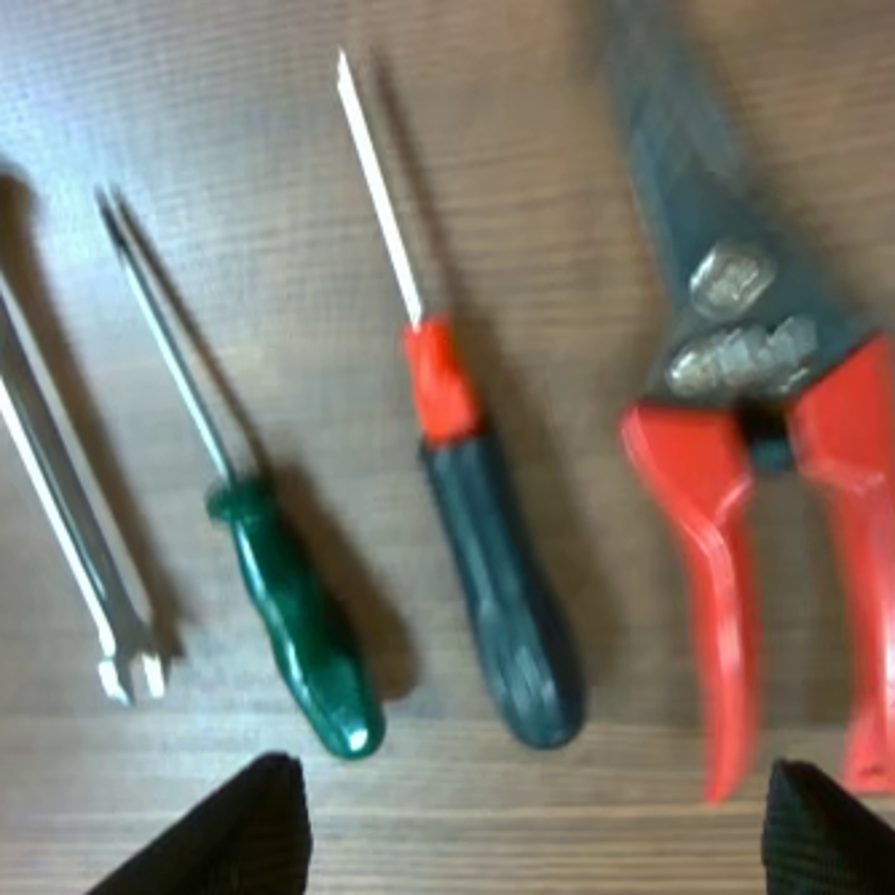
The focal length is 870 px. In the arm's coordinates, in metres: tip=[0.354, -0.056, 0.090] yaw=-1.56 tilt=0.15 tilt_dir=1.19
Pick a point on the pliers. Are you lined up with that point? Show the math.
Pliers: pixel (773, 392)
Going straight down, the gripper lands at: (600, 476)
Error right in the image ≈ 0.032 m
Error up in the image ≈ 0.024 m
Image right, in the arm's axes = (cos(yaw), sin(yaw)) = (cos(-1.56), sin(-1.56)) = (0.011, -1.000)
Image up, in the arm's axes = (-sin(yaw), cos(yaw)) = (1.000, 0.011)
Move = error right · image right + error up · image up = 0.032 · (0.011, -1.000) + 0.024 · (1.000, 0.011) = (0.024, -0.032) m
New position = tip + move = (0.354, -0.056) + (0.024, -0.032) = (0.378, -0.088) m
Distance to move = √(0.024² + (-0.032)²) = 0.040 m
Lined up (within 0.02 m)? 0.040 ≥ 0.02, so no
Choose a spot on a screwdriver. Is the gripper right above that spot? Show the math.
Screwdriver: pixel (304, 614)
Going straight down, the gripper lands at: (600, 476)
Error right in the image ≈ -0.064 m
Error up in the image ≈ -0.032 m
Image right, in the arm's axes = (cos(yaw), sin(yaw)) = (cos(-1.56), sin(-1.56)) = (0.011, -1.000)
Image up, in the arm's axes = (-sin(yaw), cos(yaw)) = (1.000, 0.011)
Move = error right · image right + error up · image up = -0.064 · (0.011, -1.000) + (-0.032) · (1.000, 0.011) = (-0.033, 0.064) m
New position = tip + move = (0.354, -0.056) + (-0.033, 0.064) = (0.321, 0.008) m
Distance to move = √((-0.033)² + 0.064²) = 0.072 m
Lined up (within 0.02 m)? 0.072 ≥ 0.02, so no
